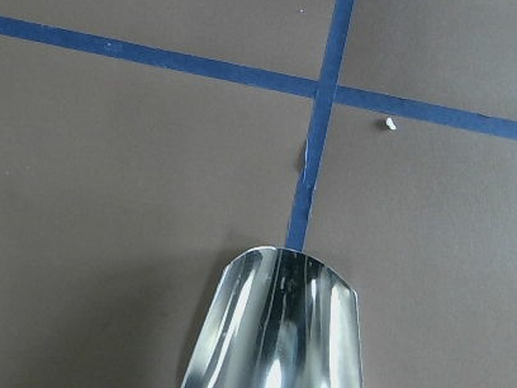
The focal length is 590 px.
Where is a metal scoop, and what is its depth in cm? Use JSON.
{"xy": [265, 378], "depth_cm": 29.3}
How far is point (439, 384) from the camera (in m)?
0.319
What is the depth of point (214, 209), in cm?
32.2
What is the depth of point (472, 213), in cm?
32.2
